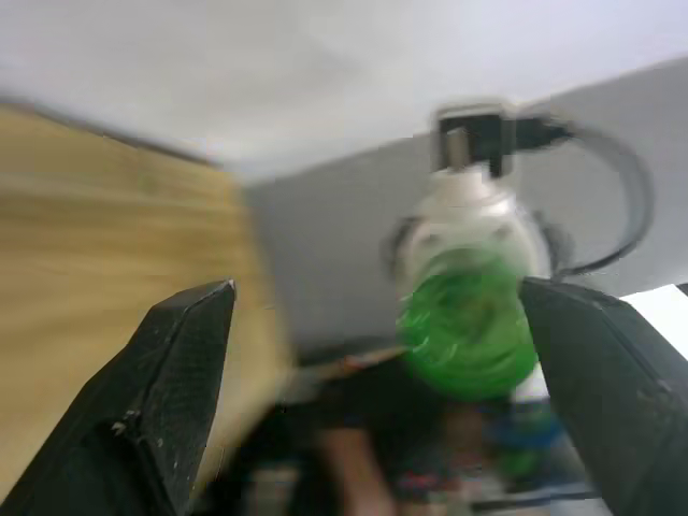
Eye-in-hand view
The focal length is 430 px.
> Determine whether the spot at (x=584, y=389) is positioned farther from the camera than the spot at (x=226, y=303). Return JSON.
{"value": false}
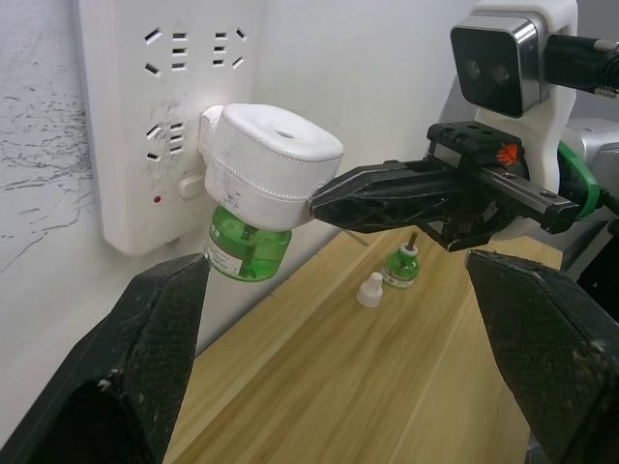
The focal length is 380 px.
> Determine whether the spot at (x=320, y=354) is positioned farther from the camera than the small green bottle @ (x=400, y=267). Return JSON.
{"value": false}
